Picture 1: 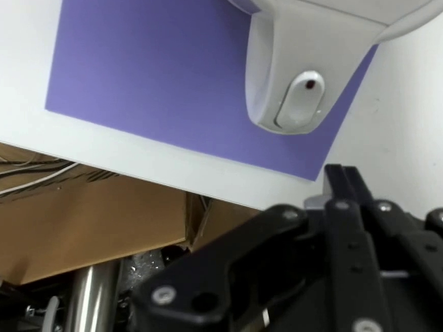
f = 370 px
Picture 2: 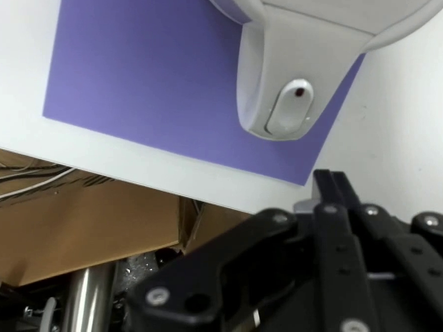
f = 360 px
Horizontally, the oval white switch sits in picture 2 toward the right.
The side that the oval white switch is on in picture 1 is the right.
